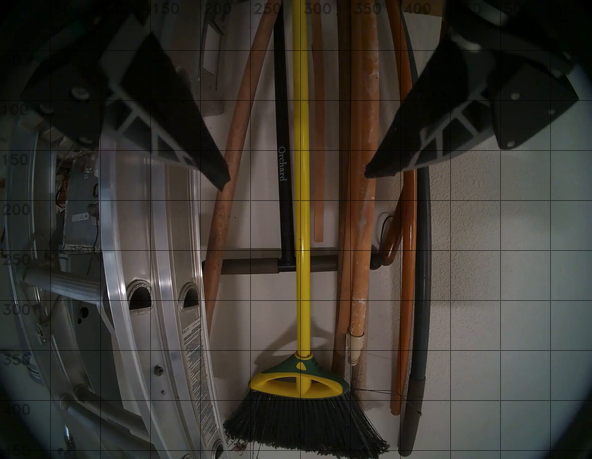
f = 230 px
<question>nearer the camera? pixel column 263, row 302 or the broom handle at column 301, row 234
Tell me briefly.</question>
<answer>The broom handle at column 301, row 234 is the nearer one.</answer>
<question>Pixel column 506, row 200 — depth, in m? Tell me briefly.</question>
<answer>0.445 m, roughly.</answer>
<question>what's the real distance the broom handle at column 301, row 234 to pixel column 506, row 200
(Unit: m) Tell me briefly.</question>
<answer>Around 0.486 m.</answer>
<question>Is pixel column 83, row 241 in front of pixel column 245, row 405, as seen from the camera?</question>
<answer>No</answer>
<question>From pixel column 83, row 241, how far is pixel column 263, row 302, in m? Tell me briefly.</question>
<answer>I'd say 0.788 m.</answer>
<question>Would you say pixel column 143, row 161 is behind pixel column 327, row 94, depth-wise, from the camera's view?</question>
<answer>No</answer>
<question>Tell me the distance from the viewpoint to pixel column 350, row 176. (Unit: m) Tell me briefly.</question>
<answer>About 0.377 m.</answer>
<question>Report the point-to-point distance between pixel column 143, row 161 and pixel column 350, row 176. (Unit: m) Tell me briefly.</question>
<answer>Best guess: 0.302 m.</answer>
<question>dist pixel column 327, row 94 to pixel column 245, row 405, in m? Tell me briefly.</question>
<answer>Around 0.725 m, point to point.</answer>
